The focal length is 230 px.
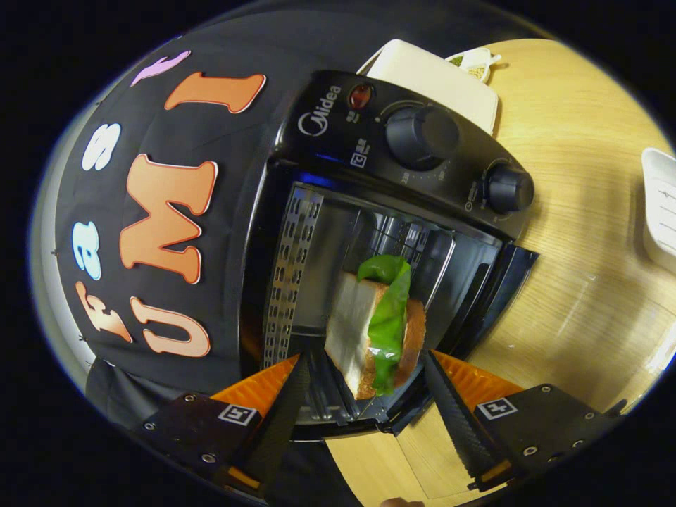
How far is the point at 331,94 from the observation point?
66mm

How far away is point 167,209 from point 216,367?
64.1 centimetres

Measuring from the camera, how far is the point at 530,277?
13.3 centimetres

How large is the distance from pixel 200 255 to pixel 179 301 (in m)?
0.191

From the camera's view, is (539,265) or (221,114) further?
(221,114)

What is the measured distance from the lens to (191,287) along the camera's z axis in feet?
1.767

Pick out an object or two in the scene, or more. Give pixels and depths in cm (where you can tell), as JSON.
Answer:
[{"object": "perforated metal wall", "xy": [288, 274]}, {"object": "sandwich", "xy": [374, 331]}, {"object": "oven door", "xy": [341, 412], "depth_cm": 17.7}, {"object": "white tray", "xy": [672, 215]}, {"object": "red lamp", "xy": [360, 96]}, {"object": "cream board", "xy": [439, 80]}]

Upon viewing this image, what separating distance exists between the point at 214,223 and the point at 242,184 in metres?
0.127

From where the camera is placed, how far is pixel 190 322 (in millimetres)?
577

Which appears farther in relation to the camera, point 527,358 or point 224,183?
point 224,183

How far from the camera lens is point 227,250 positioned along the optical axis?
52.9 cm

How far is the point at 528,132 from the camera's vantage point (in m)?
0.134

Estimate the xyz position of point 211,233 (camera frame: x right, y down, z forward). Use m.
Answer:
(-0.311, -0.059, 0.504)

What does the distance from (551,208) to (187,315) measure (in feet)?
2.652

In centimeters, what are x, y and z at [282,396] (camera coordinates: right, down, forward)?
(-2.9, 7.7, 8.8)

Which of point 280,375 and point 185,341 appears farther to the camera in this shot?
point 185,341

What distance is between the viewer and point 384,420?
17.3 centimetres

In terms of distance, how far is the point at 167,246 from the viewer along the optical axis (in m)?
0.480
